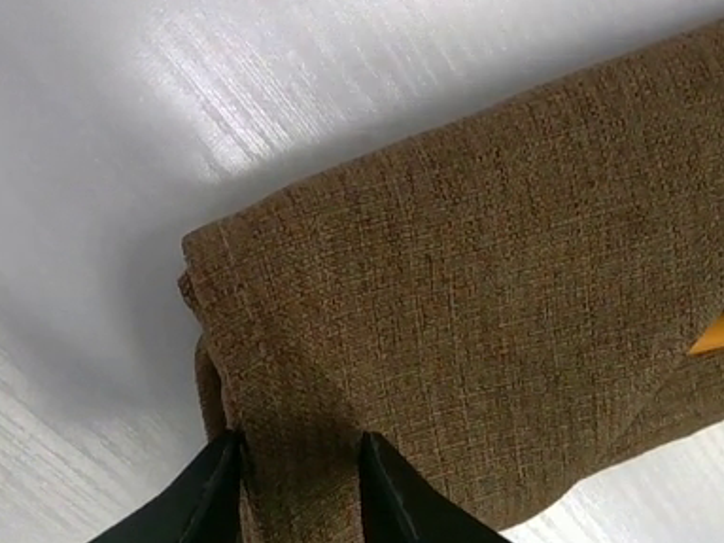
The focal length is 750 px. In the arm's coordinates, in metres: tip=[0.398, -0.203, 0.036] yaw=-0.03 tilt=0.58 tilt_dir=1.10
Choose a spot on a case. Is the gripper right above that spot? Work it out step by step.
Case: pixel (520, 265)
Where the gripper would land: (296, 452)
Offset right in the picture: about 0.044 m
Offset up in the picture: about 0.036 m
Picture right, in the arm's axes = (cos(yaw), sin(yaw)) = (cos(-0.03), sin(-0.03)) = (1.000, -0.030)
Picture up, in the arm's axes = (-sin(yaw), cos(yaw)) = (0.030, 1.000)
Move = offset right * picture right + offset up * picture up = 0.044 * (1.000, -0.030) + 0.036 * (0.030, 1.000) = (0.045, 0.035) m
Goal = tip + move = (0.398, -0.203) + (0.045, 0.035) = (0.443, -0.168) m
Length of the move = sqrt(0.045^2 + 0.035^2) = 0.057 m
Lined up (within 0.02 m)? 0.057 >= 0.02, so no
